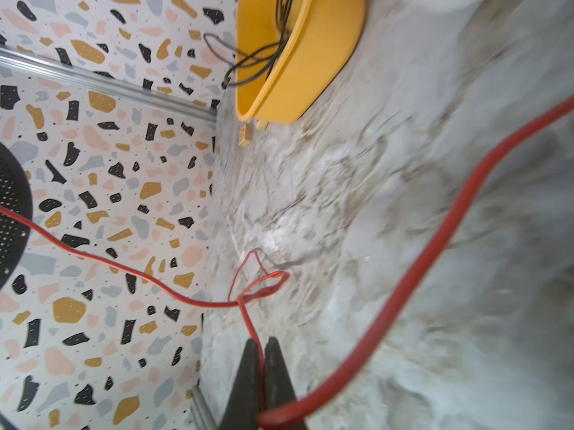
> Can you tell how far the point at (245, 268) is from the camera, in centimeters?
approx. 38.6 cm
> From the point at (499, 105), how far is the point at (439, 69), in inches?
approx. 1.7 in
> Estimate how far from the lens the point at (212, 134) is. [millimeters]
approx. 751 mm
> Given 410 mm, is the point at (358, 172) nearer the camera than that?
yes
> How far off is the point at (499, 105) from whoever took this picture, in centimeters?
approx. 13.1 cm
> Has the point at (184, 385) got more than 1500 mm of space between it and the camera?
no
